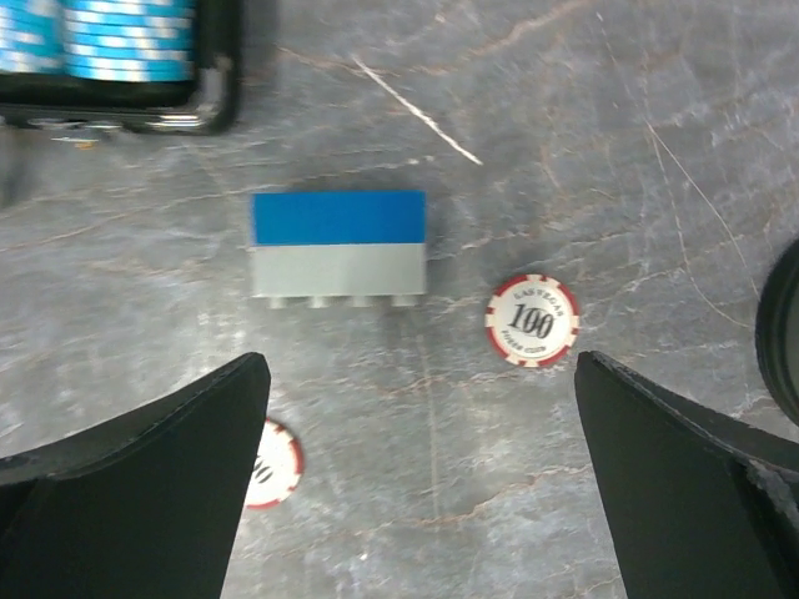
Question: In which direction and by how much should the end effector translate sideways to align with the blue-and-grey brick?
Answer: Left by 3.2 cm

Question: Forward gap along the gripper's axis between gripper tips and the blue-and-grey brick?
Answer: 6.0 cm

